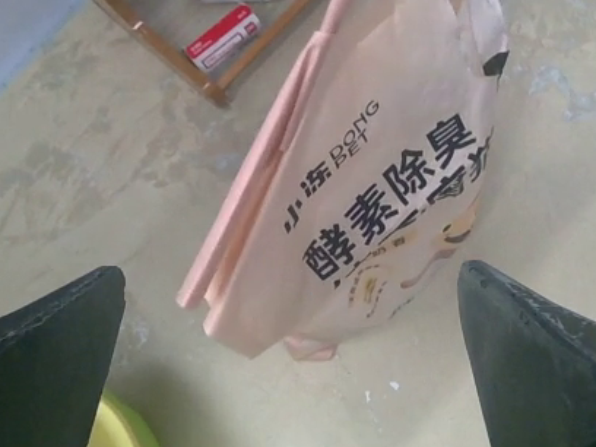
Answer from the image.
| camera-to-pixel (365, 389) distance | 17.3 inches |
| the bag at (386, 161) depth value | 10.1 inches |
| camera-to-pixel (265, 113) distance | 20.0 inches |
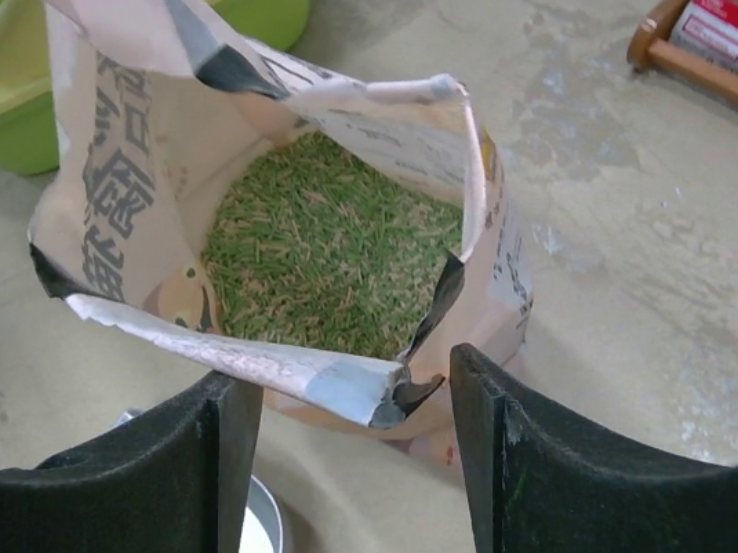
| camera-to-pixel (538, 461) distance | 3.0 inches |
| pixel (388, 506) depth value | 11.2 inches |
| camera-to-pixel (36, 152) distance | 17.3 inches |
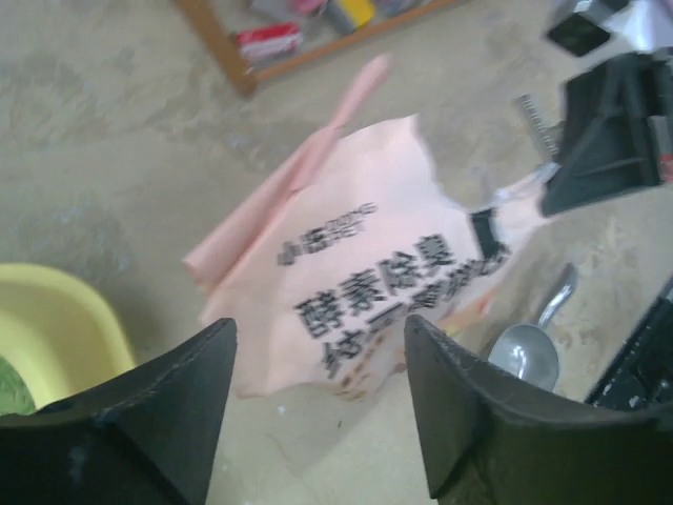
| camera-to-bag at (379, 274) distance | 9.1 inches |
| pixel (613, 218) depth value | 22.0 inches |
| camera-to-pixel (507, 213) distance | 11.1 inches |
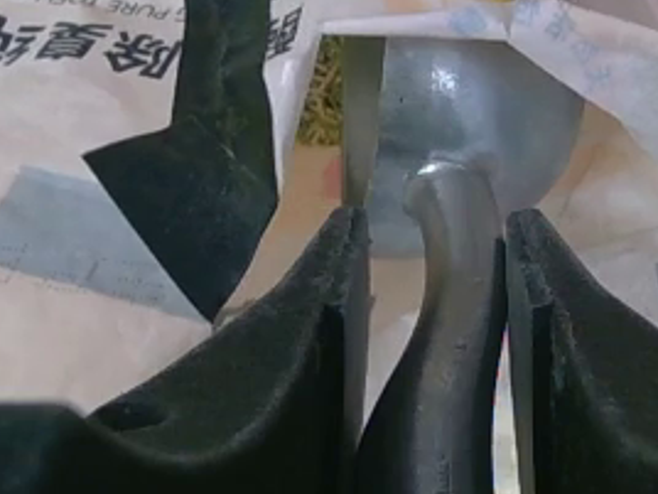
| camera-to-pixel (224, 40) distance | 6.3 inches |
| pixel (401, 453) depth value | 4.2 inches |
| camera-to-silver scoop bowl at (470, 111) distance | 6.0 inches |
